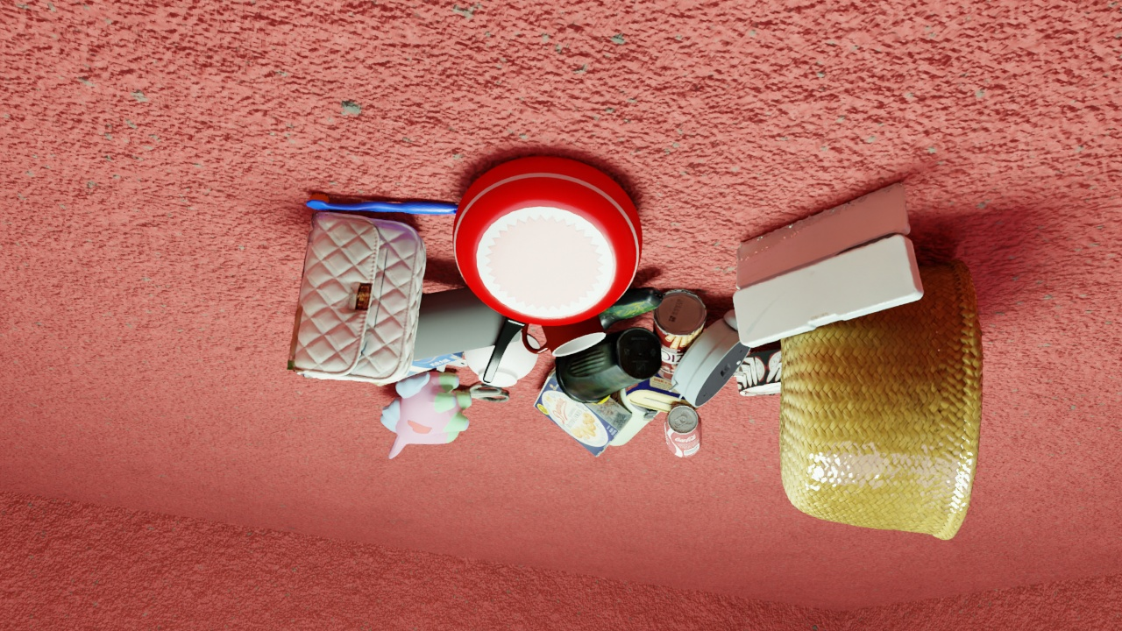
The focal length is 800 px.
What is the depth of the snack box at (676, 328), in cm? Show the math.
Edge pixels: (704, 303), (658, 373)
Physical size parallel to the image plane ≈ 11.3 cm
Size in the image = √((704 - 658)² + (373 - 303)²) = 84 px
Distance from the camera = focal length · physical size / size in the image = 800 · 11.3 / 84 = 107.6 cm
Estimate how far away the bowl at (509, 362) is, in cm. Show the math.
Edge pixels: (468, 367), (538, 342)
Physical size parallel to the image plane ≈ 11.3 cm
Size in the image = √((538 - 468)² + (367 - 342)²) = 74 px
Distance from the camera = focal length · physical size / size in the image = 800 · 11.3 / 74 = 122.2 cm
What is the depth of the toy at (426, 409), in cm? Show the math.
Edge pixels: (381, 423), (471, 397)
Physical size parallel to the image plane ≈ 16.2 cm
Size in the image = √((471 - 381)² + (423 - 397)²) = 94 px
Distance from the camera = focal length · physical size / size in the image = 800 · 16.2 / 94 = 137.9 cm
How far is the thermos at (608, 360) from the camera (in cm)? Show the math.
Edge pixels: (559, 387), (660, 341)
Physical size parallel to the image plane ≈ 15.6 cm
Size in the image = √((660 - 559)² + (387 - 341)²) = 111 px
Distance from the camera = focal length · physical size / size in the image = 800 · 15.6 / 111 = 112.4 cm
